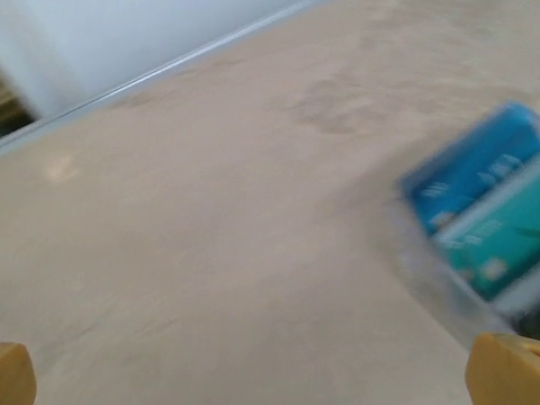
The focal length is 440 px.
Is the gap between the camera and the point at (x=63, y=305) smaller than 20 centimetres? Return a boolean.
False
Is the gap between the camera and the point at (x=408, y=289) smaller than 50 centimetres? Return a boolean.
True
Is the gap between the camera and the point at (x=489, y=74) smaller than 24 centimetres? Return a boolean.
False
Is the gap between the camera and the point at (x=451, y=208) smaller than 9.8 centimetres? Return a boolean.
False
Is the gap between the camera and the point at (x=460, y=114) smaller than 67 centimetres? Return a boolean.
True
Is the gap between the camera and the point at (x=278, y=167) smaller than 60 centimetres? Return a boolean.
True
